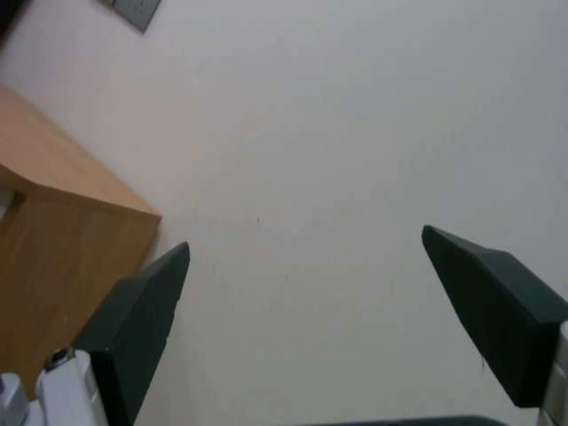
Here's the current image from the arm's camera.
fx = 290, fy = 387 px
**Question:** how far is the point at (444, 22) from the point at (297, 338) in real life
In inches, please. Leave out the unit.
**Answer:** 23.9

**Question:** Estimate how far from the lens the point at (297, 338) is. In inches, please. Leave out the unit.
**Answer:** 23.7

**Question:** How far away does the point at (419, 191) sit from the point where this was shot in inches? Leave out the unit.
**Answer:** 24.1

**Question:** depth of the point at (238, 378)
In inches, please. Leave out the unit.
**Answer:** 23.7

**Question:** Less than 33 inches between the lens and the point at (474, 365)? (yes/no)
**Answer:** Yes

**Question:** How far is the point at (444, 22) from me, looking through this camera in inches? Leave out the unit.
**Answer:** 24.7

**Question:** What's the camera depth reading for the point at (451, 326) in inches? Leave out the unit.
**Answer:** 23.3

